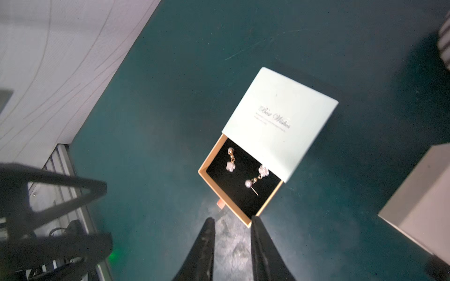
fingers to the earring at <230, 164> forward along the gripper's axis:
0.111 meters
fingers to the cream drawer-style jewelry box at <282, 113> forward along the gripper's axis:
0.105 meters
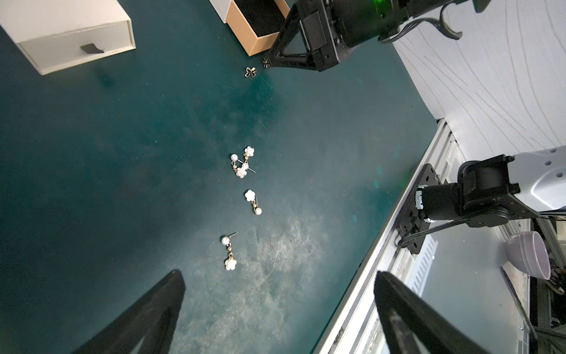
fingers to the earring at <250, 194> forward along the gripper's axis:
0.132 meters
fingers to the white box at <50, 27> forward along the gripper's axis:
0.105 meters
